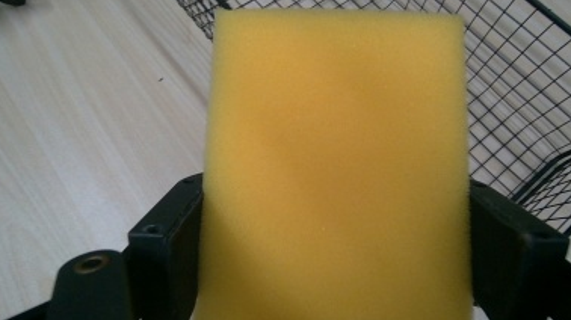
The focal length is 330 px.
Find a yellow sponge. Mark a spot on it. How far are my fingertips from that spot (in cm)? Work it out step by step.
Where the fingertips would meet: at (321, 186), depth ~ 11.2 cm
Yellow sponge: at (334, 174), depth ~ 7.8 cm
Ahead = object depth - fingertip depth = 7.8 - 11.2 = -3.4 cm
Right of the fingertips ~ 0.0 cm
Down from the fingertips ~ -0.5 cm
Distance = sqrt(ahead**2 + right**2 + down**2) = sqrt((-3.4)**2 + 0.0**2 + (-0.5)**2) = 3.4 cm
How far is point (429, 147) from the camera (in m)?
0.079
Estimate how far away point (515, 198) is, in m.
0.226
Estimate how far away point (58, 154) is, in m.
0.230
